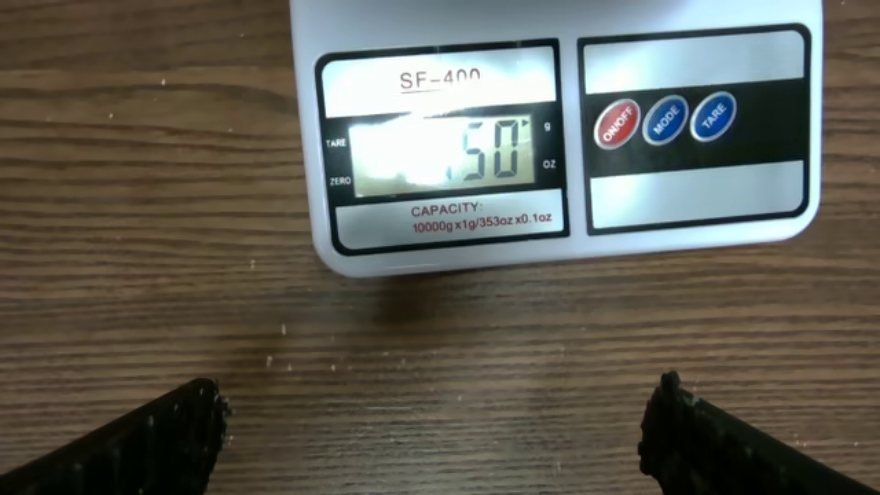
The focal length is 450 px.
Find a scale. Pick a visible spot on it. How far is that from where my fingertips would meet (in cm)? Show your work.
Where the fingertips would meet: pixel (437, 406), depth ≈ 9.5 cm
Scale: pixel (571, 138), depth ≈ 12.7 cm
Forward = object depth - fingertip depth = 12.7 - 9.5 = 3.2 cm
Right of the fingertips ≈ 3.8 cm
Down from the fingertips ≈ -6.5 cm
Straight-line distance = sqrt(forward^2 + right^2 + down^2) = sqrt(3.2^2 + 3.8^2 + (-6.5)^2) = 8.2 cm
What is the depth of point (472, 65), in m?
0.124
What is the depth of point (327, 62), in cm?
12.2
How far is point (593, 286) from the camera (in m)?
0.145
